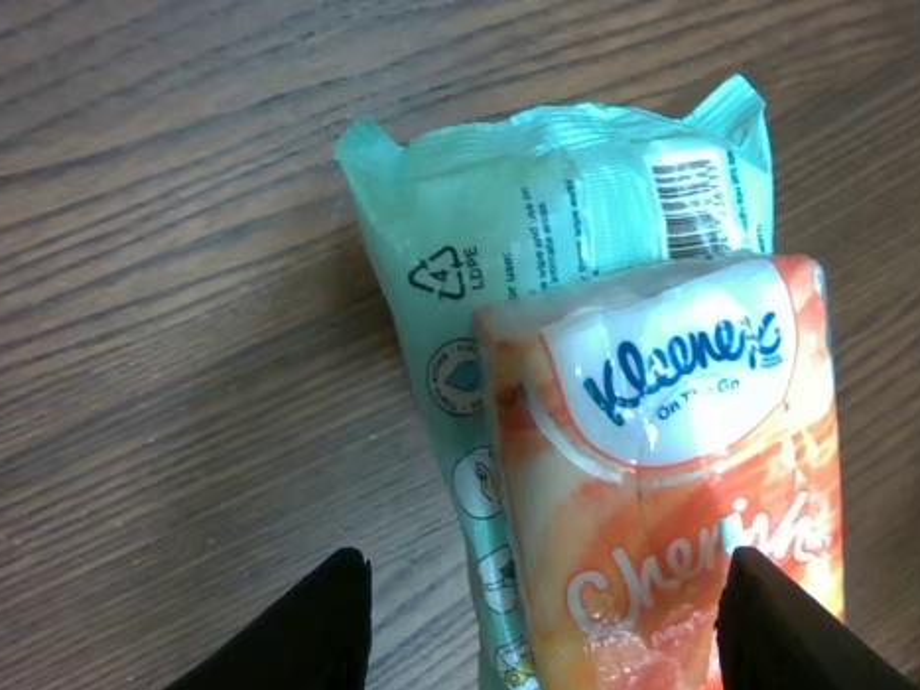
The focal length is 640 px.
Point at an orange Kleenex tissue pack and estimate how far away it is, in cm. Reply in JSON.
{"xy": [660, 365], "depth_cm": 9.2}
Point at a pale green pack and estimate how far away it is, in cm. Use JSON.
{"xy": [517, 206], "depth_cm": 10.7}
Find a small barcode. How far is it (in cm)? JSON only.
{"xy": [686, 180], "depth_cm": 11.8}
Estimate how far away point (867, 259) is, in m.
0.257
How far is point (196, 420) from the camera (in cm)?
19.7
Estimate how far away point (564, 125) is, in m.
0.119
